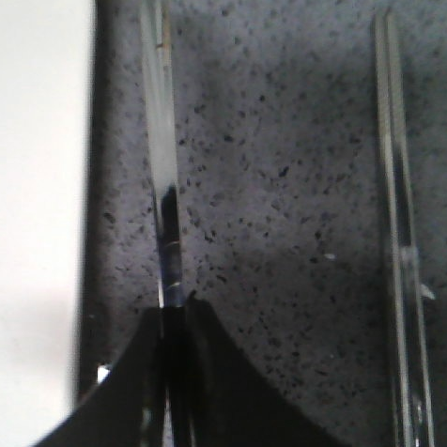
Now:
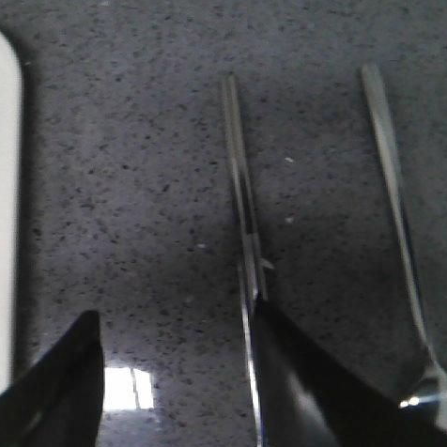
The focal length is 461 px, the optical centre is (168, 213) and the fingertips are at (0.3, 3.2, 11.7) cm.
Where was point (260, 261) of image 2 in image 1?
[418, 286]
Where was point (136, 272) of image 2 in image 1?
[237, 284]
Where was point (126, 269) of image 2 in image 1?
[224, 278]
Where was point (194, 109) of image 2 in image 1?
[332, 60]
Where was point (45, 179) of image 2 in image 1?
[122, 148]
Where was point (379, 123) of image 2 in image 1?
out of view
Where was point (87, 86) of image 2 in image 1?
[182, 21]
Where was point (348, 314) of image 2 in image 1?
out of view
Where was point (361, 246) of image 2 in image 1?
out of view
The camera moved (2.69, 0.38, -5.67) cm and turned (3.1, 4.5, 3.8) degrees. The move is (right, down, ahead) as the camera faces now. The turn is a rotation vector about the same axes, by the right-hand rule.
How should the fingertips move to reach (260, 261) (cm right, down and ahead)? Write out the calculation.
In image 1: (418, 286)
Lens distortion: small
Corrected for the turn = (418, 286) rotated by (-3.1, -4.5, -3.8) degrees = (380, 293)
Disparity in x = 380 - 260 = 120 px
Pixels from centre = 380 - 168 = 212 px
Depth = (focal length × move right - pixels from centre × move ahead) / disparity = (461 × 2.69 - 212 × (-5.67)) / 120 = (1240.09 - (-1202.04)) / 120 = 2442.13 / 120 = 20.4 cm
Right of the camera = (x - centre x) × depth / focal length = (260 - 168) × 20.4 / 461 = 4.1 cm
Down from the camera = (y - centre y) × depth / focal length = (261 - 213) × 20.4 / 461 = 2.1 cm
From the fingertips = (right, down, depth) - fingertips = (4.1, 2.1, 20.4) - (0.3, 3.2, 11.7) = (3.8, -1.1, 8.7) cm
Between the fingers? no
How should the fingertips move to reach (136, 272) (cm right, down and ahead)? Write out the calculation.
In image 1: (237, 284)
Lens distortion: small
Corrected for the turn = (237, 284) rotated by (-3.1, -4.5, -3.8) degrees = (206, 305)
Disparity in x = 206 - 136 = 70 px
Pixels from centre = 206 - 168 = 38 px
Depth = (focal length × move right - pixels from centre × move ahead) / disparity = (461 × 2.69 - 38 × (-5.67)) / 70 = (1240.09 - (-215.46)) / 70 = 1455.55 / 70 = 20.8 cm
Right of the camera = (x - centre x) × depth / focal length = (136 - 168) × 20.8 / 461 = -1.4 cm
Down from the camera = (y - centre y) × depth / focal length = (272 - 213) × 20.8 / 461 = 2.7 cm
From the fingertips = (right, down, depth) - fingertips = (-1.4, 2.7, 20.8) - (0.3, 3.2, 11.7) = (-1.7, -0.5, 9.1) cm
Between the fingers? no
